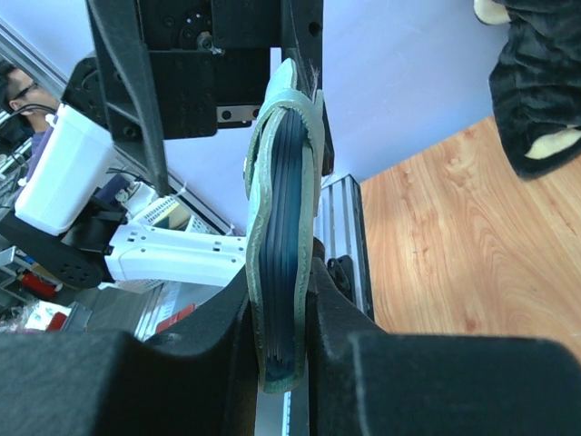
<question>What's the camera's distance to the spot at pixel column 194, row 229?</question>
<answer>The spot at pixel column 194, row 229 is at a depth of 839 mm.</answer>
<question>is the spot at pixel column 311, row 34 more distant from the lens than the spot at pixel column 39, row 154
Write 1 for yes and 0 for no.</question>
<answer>0</answer>
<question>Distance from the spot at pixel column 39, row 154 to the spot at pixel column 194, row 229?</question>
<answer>The actual distance between the spot at pixel column 194, row 229 and the spot at pixel column 39, row 154 is close to 471 mm.</answer>
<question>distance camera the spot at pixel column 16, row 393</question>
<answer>The estimated depth of the spot at pixel column 16, row 393 from the camera is 32 mm.</answer>
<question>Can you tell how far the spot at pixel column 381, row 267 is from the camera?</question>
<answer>The z-distance from the camera to the spot at pixel column 381, row 267 is 559 mm.</answer>
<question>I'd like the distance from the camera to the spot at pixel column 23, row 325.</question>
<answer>Measured from the camera, the spot at pixel column 23, row 325 is 3115 mm away.</answer>
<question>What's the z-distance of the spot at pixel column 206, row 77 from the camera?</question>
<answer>Looking through the camera, the spot at pixel column 206, row 77 is about 220 mm away.</answer>
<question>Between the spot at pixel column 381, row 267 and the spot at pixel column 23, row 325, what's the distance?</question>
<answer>The vector from the spot at pixel column 381, row 267 to the spot at pixel column 23, row 325 has a length of 3482 mm.</answer>
